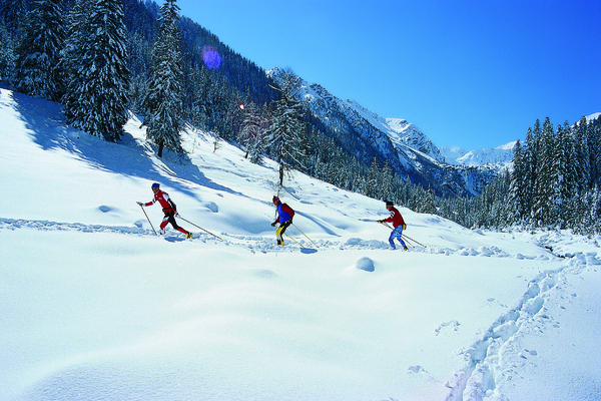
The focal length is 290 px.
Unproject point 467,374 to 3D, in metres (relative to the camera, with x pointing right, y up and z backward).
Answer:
(1.96, -2.05, -3.37)

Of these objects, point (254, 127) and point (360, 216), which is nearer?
point (360, 216)

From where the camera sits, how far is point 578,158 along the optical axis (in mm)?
39625

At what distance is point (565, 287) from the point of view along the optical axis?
569cm

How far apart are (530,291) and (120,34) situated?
1224 inches

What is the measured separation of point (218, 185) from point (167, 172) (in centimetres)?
403

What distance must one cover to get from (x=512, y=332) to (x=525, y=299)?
4.63 feet

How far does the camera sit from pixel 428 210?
68.6m

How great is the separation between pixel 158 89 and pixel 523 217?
51.5m

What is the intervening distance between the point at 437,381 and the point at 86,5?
119 feet

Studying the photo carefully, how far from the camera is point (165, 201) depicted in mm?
10172

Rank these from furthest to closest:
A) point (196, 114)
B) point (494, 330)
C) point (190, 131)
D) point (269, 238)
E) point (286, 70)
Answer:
point (196, 114) > point (190, 131) > point (286, 70) > point (269, 238) > point (494, 330)

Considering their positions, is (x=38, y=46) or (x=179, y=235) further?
(x=38, y=46)

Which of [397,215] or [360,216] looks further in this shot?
[360,216]

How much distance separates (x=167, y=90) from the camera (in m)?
24.6

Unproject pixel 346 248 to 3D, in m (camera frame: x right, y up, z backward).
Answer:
(1.69, -1.76, -10.60)

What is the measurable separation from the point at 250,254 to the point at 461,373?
611 centimetres

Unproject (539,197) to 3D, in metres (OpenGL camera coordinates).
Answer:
(32.78, 0.34, -39.31)

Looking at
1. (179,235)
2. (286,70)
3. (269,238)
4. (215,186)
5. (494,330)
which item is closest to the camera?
(494,330)

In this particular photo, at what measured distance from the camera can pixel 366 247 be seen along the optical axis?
425 inches

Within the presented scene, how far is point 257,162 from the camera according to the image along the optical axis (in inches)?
1770

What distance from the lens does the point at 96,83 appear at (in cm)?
2283

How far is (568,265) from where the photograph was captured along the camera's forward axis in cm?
739
